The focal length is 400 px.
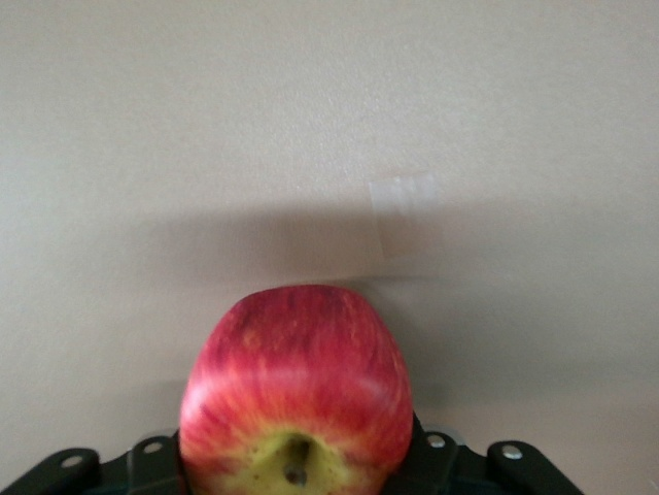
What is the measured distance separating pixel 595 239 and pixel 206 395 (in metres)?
0.143

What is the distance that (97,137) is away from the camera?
0.489 ft

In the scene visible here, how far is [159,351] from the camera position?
0.160 m

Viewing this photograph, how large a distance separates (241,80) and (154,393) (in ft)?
0.420

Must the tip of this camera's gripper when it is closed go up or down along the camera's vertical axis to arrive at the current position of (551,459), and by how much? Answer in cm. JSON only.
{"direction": "down", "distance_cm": 2.1}

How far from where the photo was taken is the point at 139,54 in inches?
5.67

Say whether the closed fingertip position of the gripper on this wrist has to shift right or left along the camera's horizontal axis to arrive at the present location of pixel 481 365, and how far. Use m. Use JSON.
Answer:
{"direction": "right", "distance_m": 0.068}

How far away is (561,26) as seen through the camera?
13.6cm

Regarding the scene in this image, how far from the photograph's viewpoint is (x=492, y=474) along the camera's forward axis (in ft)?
0.342

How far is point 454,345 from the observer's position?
15.5cm

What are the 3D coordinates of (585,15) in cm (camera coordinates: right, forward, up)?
(8.6, 13.5, 8.1)

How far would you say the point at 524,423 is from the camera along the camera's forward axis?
158 millimetres

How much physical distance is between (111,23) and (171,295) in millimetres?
102

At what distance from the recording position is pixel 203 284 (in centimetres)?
15.5

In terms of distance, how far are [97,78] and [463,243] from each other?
5.86 inches

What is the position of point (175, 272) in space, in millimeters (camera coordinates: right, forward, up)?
(-61, 155, -8)

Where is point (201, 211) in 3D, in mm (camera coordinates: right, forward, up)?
(-50, 151, 15)

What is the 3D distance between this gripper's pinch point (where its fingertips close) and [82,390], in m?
0.094

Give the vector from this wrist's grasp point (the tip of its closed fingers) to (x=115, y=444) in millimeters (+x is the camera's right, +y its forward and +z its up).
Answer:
(-82, 3, -19)

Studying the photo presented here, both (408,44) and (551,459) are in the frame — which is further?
(551,459)

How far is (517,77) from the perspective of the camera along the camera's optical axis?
0.457ft

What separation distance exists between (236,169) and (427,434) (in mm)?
111
